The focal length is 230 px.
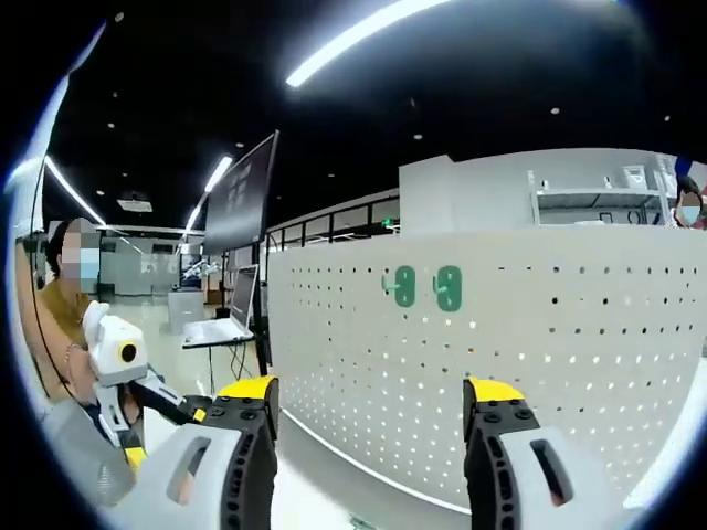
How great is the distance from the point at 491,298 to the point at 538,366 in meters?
0.081

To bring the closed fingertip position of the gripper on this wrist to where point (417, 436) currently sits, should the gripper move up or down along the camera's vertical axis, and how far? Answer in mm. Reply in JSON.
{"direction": "down", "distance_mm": 149}

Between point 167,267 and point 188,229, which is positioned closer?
point 167,267

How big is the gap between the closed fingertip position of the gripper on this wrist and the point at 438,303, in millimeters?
118

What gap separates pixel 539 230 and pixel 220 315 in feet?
12.402

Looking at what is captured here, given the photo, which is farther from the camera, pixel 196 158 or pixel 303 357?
pixel 196 158

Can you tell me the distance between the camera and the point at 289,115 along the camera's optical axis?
2018mm

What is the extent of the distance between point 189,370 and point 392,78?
11.416 ft

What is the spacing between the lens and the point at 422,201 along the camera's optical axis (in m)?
2.764

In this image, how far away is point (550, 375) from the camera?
0.145 meters

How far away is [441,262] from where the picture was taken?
0.224 meters

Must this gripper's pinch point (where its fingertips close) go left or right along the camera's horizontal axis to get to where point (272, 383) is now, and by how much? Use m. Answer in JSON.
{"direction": "left", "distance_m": 0.057}

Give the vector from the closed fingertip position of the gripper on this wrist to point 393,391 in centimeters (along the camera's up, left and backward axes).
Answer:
(-9.1, -2.1, -13.1)

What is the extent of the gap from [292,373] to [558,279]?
452mm

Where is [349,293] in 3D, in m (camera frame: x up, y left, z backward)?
(-0.028, 0.023, -0.309)

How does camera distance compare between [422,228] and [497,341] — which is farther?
[422,228]

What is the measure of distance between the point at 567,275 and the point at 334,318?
0.291 m

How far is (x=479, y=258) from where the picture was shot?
19.8cm

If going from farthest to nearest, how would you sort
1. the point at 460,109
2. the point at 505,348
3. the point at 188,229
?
the point at 188,229, the point at 460,109, the point at 505,348

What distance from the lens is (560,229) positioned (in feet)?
0.481

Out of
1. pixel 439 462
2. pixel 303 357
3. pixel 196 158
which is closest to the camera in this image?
pixel 439 462

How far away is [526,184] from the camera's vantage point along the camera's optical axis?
6.738 ft

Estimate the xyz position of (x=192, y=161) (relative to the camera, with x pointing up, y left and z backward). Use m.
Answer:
(1.627, 2.576, -2.450)

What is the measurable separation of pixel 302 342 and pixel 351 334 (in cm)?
13.1

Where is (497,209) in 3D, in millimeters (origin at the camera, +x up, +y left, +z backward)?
(710, -1482, -2296)

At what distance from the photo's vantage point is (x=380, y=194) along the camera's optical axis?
3868 millimetres

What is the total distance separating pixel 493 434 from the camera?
5.3 centimetres
